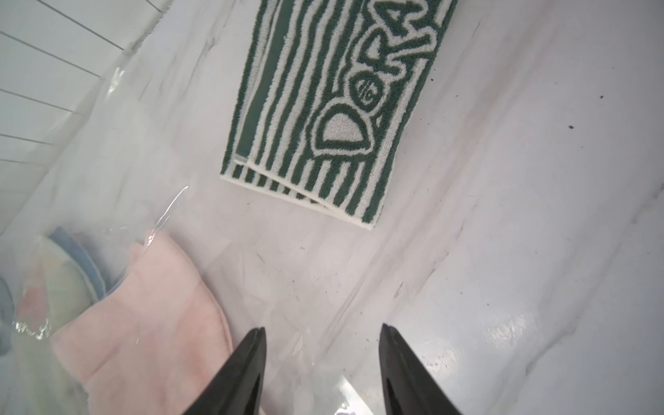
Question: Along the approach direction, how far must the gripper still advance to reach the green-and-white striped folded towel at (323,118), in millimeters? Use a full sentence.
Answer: Along the tool axis, the green-and-white striped folded towel at (323,118) sits beyond the tool tip by 176 millimeters.

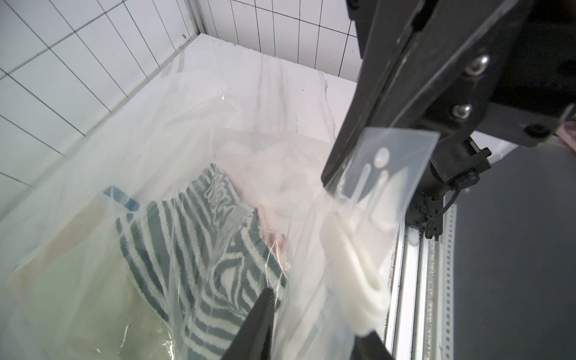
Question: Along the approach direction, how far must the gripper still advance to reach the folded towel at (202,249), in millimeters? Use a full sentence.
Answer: Along the tool axis, the folded towel at (202,249) sits beyond the tool tip by 204 millimeters.

